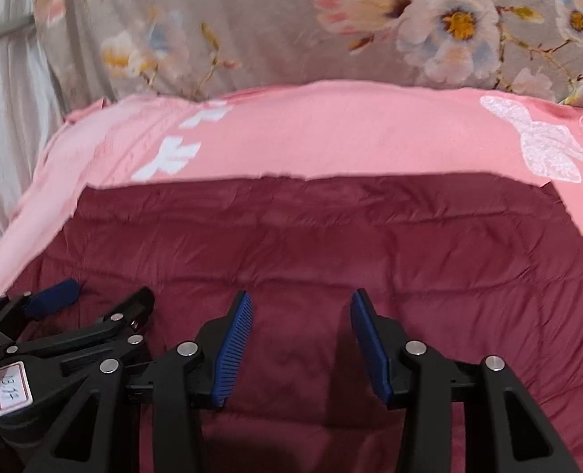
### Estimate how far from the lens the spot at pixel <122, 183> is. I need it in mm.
366 millimeters

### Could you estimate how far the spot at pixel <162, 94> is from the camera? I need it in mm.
561 millimeters

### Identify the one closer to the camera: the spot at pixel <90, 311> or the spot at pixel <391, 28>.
the spot at pixel <90, 311>

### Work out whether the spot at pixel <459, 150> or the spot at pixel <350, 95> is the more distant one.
the spot at pixel <350, 95>

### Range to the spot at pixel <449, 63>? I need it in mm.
381 millimeters

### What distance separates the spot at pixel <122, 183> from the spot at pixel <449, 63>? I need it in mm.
613 millimeters

